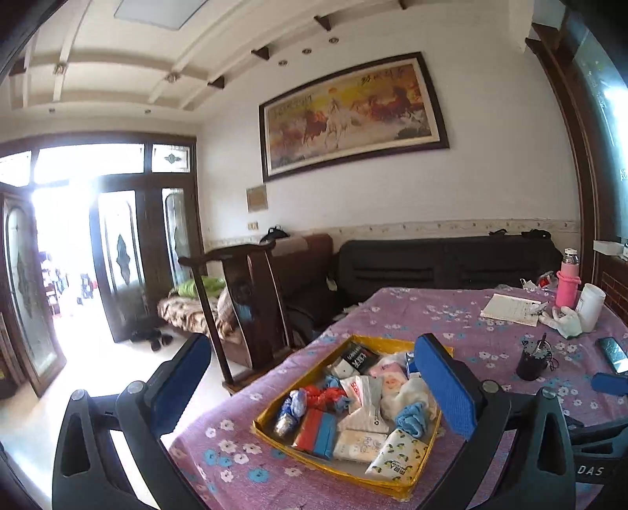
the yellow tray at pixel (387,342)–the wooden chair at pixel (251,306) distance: 64cm
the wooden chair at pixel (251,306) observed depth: 97cm
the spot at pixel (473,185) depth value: 151cm
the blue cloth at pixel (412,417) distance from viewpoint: 25cm
